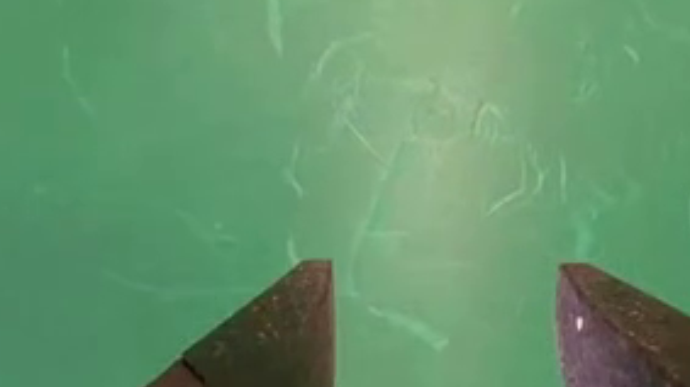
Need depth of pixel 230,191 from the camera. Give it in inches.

That's 11.4in.

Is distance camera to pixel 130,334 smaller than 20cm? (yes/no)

no

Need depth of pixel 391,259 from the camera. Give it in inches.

About 11.5in.

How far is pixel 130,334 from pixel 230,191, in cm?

The distance is about 6.1cm.

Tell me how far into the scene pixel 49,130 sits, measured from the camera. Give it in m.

Looks like 0.285m.

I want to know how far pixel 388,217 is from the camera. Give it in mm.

It's roughly 293mm from the lens.

